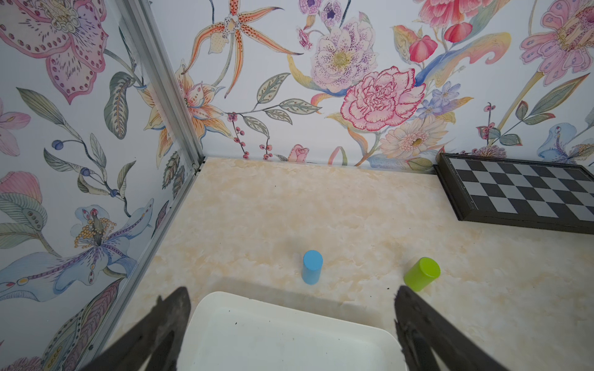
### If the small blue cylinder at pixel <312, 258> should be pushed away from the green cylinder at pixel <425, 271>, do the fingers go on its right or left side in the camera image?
right

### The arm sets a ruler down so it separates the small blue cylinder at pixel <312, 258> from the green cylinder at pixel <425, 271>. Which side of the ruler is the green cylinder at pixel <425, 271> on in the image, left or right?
right

